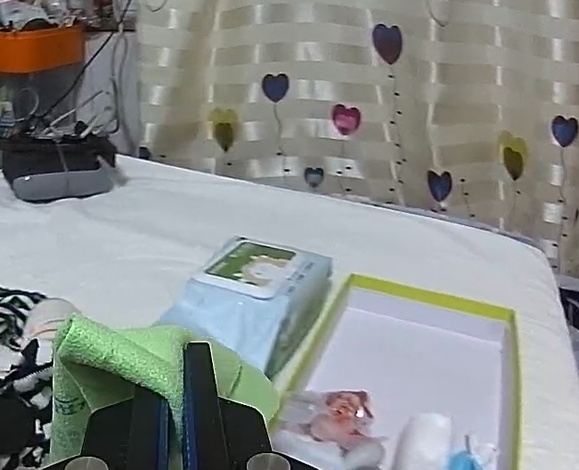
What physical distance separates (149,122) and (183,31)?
157mm

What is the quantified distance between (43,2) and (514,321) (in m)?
0.994

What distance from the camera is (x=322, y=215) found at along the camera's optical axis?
671mm

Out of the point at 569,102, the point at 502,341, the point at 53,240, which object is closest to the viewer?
the point at 502,341

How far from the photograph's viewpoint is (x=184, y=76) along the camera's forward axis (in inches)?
33.05

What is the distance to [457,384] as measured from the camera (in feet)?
1.318

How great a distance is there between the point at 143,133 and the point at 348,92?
336mm

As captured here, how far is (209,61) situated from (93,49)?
32.1cm

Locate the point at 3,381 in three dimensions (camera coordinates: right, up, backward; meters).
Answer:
(-0.090, -0.049, -0.155)

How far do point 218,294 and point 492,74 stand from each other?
2.043 feet

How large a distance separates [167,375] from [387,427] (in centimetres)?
28.6

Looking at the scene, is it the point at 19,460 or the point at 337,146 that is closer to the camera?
the point at 19,460

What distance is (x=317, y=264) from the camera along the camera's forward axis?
44.6cm

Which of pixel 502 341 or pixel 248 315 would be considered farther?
pixel 502 341

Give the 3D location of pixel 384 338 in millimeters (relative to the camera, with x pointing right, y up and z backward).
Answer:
(81, -85, -448)

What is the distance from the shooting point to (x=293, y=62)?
0.832m

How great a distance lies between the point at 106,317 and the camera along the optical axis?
0.440m

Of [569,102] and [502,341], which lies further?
[569,102]

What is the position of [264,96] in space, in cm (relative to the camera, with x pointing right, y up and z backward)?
(-3.6, 21.8, -85.0)

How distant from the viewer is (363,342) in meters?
0.441

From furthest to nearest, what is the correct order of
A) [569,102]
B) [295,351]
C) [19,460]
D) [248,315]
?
[569,102] → [295,351] → [248,315] → [19,460]

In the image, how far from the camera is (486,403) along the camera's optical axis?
1.252 ft

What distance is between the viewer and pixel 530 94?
770mm
